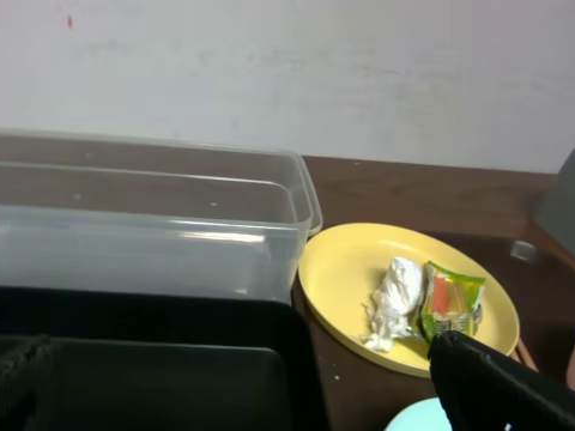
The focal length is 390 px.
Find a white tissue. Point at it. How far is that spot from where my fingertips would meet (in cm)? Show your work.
Where the fingertips would meet: pixel (241, 353), depth ≈ 9.5 cm
White tissue: pixel (398, 293), depth ≈ 32.2 cm
Forward = object depth - fingertip depth = 32.2 - 9.5 = 22.7 cm
Right of the fingertips ≈ 12.8 cm
Down from the fingertips ≈ 3.1 cm
Straight-line distance = √(forward² + right² + down²) = √(22.7² + 12.8² + 3.1²) = 26.2 cm
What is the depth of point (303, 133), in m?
0.598
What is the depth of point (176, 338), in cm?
28.9
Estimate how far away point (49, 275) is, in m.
0.279
